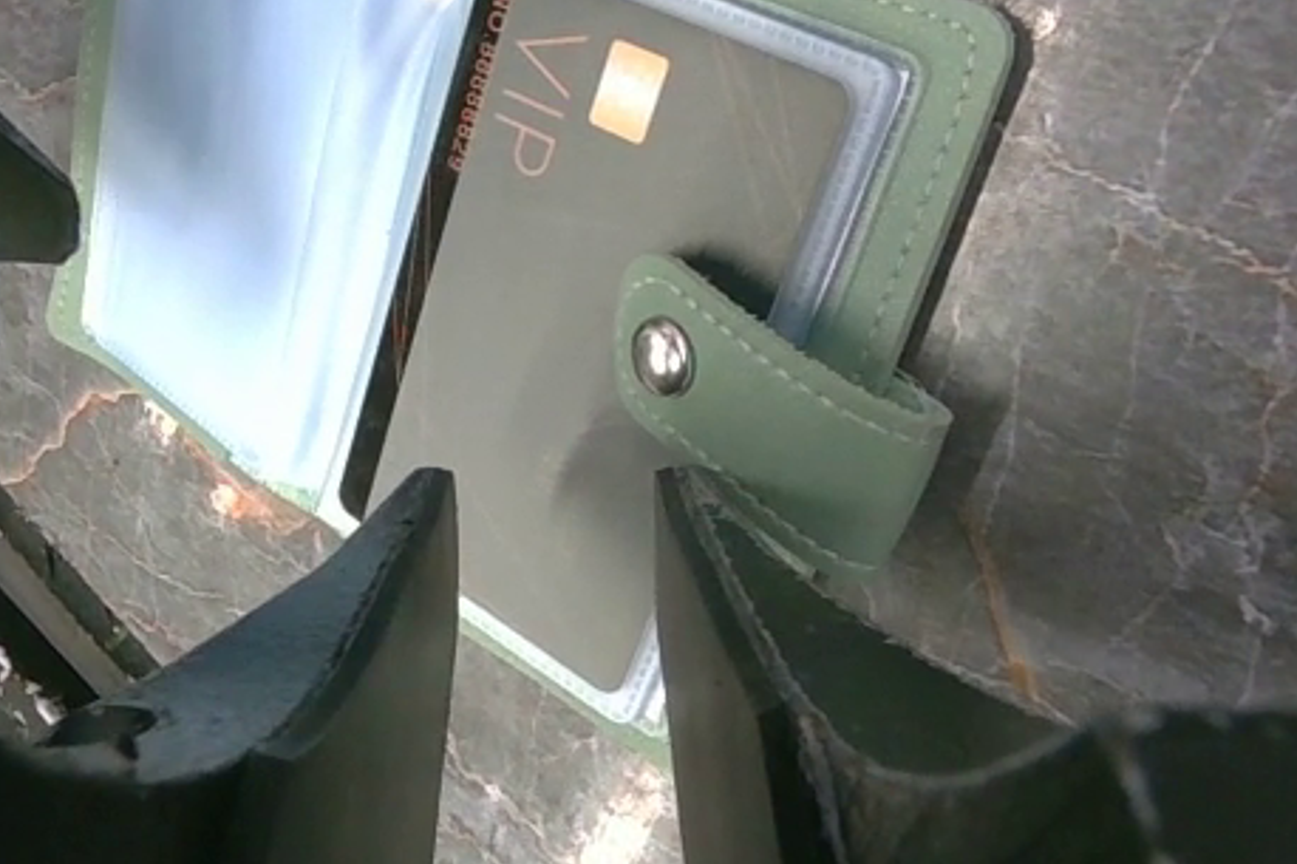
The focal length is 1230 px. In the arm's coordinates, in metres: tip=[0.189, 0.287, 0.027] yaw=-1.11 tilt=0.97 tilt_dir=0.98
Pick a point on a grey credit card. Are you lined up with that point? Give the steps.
Grey credit card: at (635, 137)
Spot straight below the gripper: (608, 479)
Error right in the picture ~ 0.005 m
Error up in the picture ~ 0.043 m
Picture right, in the arm's axes = (cos(yaw), sin(yaw)) = (cos(-1.11), sin(-1.11)) = (0.445, -0.896)
Picture up, in the arm's axes = (-sin(yaw), cos(yaw)) = (0.896, 0.445)
Move = error right * picture right + error up * picture up = 0.005 * (0.445, -0.896) + 0.043 * (0.896, 0.445) = (0.041, 0.015) m
New position = tip + move = (0.189, 0.287) + (0.041, 0.015) = (0.230, 0.302) m
Distance to move = sqrt(0.041**2 + 0.015**2) = 0.044 m
Lined up (within 0.02 m)? 0.044 >= 0.02, so no
